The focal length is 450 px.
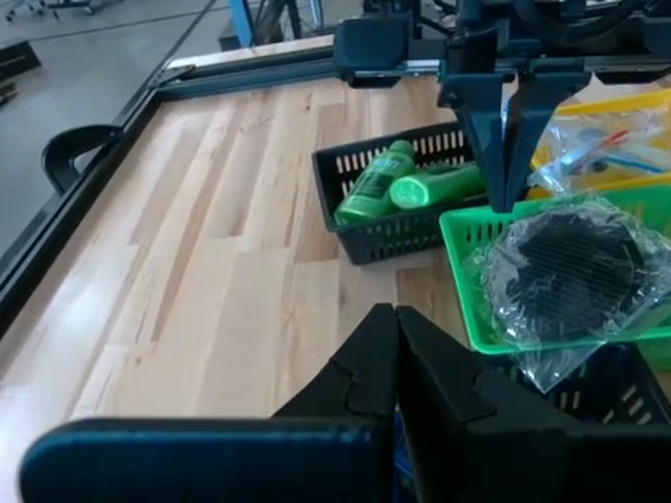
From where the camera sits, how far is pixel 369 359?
3.01 inches

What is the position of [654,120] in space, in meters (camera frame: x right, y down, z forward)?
(0.256, -0.105, 0.351)

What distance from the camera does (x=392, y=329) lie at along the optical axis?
9.1 cm

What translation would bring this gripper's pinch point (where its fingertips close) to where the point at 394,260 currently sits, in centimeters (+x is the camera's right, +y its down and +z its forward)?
(3.3, -1.3, 25.1)

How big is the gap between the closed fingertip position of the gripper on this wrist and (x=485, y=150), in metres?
0.171

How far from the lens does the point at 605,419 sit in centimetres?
23.0

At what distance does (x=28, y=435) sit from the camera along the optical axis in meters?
0.302

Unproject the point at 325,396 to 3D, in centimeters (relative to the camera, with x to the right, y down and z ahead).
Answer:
(-0.1, 2.1, 6.4)

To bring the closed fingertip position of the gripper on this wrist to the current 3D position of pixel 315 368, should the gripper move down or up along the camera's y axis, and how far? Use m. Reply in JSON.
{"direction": "down", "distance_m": 0.057}

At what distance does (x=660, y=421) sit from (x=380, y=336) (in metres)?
0.176

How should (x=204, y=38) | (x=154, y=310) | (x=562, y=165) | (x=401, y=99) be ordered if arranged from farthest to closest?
1. (x=204, y=38)
2. (x=401, y=99)
3. (x=154, y=310)
4. (x=562, y=165)

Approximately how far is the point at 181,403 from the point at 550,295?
9.31 inches

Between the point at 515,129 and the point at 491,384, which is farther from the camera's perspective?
the point at 515,129

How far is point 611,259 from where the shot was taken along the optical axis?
0.228 m

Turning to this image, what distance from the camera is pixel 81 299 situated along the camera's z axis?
392mm

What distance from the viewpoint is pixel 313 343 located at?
316 mm

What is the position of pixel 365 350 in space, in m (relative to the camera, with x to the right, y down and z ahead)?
(0.005, 0.018, 0.081)

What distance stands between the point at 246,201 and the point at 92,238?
0.512 ft

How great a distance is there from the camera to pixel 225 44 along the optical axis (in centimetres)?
218.9

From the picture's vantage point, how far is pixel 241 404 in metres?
0.291

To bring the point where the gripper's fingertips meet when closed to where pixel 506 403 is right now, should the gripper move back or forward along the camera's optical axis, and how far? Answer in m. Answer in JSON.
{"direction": "back", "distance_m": 0.047}

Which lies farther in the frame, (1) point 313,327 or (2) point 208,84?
(2) point 208,84

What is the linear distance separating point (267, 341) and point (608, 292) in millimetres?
217

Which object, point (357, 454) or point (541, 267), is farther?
point (541, 267)

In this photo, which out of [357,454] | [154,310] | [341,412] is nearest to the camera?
[357,454]

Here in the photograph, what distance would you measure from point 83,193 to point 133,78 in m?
3.465

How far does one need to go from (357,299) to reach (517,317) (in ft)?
0.436
